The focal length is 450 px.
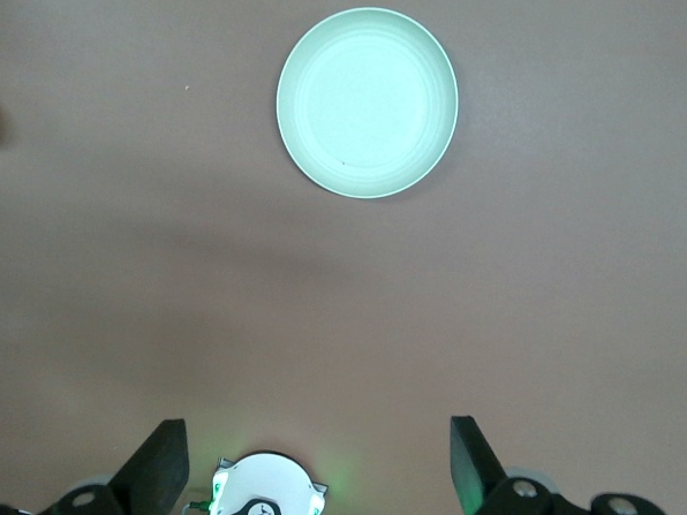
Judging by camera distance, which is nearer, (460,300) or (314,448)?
(460,300)

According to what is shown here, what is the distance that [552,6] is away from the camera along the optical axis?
0.534 metres

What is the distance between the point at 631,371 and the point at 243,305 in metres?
0.578

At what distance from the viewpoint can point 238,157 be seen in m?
0.600

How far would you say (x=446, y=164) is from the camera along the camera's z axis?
1.927 feet

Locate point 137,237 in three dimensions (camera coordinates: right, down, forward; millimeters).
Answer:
(-292, -28, 635)

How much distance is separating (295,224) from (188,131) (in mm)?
186

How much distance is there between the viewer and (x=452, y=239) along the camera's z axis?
0.612 m

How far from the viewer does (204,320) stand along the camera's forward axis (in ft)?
2.171

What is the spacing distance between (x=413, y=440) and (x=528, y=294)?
289 millimetres

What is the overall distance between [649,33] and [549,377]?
1.541 feet

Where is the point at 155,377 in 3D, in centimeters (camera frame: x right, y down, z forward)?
(-29.2, 18.6, 68.9)

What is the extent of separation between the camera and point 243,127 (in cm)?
59.0

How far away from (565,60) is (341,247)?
0.368 m

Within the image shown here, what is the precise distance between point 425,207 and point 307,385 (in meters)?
0.320

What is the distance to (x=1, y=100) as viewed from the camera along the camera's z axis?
59.8 centimetres

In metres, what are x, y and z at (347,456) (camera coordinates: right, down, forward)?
(0.006, 0.320, 0.708)

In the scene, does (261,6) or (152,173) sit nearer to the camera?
(261,6)

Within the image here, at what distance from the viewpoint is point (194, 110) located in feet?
1.927

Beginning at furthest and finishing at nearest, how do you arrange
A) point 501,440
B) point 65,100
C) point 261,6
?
point 501,440
point 65,100
point 261,6

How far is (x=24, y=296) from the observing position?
2.193 ft

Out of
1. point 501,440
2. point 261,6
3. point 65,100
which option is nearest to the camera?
point 261,6
